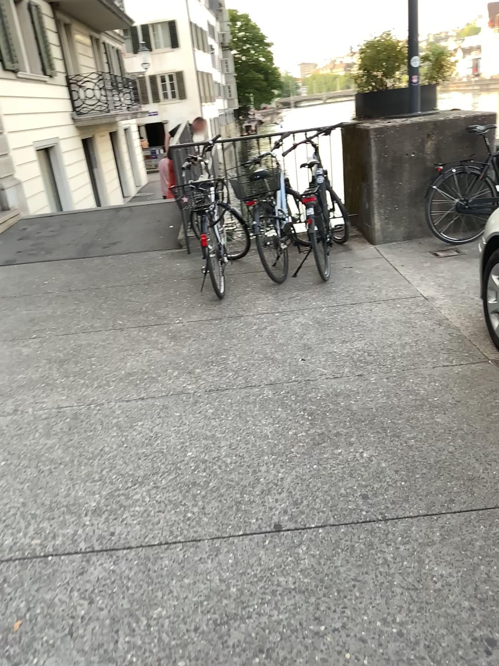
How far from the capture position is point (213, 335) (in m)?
3.79

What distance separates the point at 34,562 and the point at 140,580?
1.40ft

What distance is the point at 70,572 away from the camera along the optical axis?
1.92 meters

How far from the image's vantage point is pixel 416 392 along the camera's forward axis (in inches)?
111

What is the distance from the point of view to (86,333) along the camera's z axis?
4074 mm

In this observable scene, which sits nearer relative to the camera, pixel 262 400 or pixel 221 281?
pixel 262 400

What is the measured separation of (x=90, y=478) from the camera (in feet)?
7.89

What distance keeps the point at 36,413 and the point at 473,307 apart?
9.30ft

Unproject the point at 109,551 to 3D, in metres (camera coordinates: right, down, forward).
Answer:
(-0.51, 0.79, 2.00)

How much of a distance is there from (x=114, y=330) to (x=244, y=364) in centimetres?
124

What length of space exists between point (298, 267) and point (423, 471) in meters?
2.92

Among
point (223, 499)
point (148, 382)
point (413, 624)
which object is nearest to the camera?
point (413, 624)

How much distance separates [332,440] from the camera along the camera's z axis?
98.8 inches

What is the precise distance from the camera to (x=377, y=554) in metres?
1.87

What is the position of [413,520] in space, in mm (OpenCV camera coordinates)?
(587, 681, 1998)

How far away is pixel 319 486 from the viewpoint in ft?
7.29

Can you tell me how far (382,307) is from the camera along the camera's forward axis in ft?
13.0

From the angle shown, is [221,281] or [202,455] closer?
[202,455]

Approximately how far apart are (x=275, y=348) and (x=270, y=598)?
1.88 meters

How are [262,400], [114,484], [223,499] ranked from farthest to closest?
[262,400] > [114,484] > [223,499]

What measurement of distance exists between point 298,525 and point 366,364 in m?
1.33

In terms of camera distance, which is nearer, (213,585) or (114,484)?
(213,585)

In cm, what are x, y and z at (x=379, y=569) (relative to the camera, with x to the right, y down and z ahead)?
(42, 78, 181)
